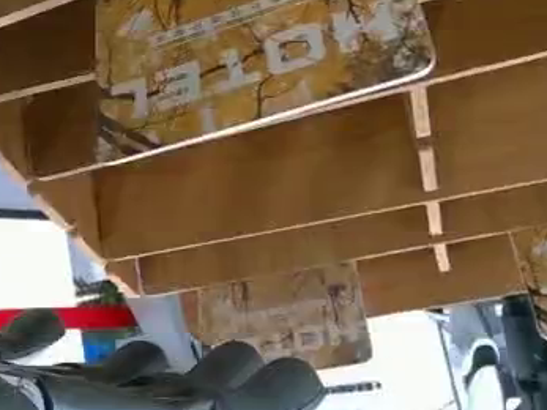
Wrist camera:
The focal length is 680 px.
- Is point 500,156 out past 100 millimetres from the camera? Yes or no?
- Yes
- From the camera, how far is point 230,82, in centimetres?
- Roughly 12.2 centimetres from the viewpoint.
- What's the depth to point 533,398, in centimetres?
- Estimated at 204.8 centimetres.
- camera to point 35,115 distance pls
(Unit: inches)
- About 7.3 inches from the camera.
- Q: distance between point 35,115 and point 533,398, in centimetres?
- Around 208.7 centimetres.
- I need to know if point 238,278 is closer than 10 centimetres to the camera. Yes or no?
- No
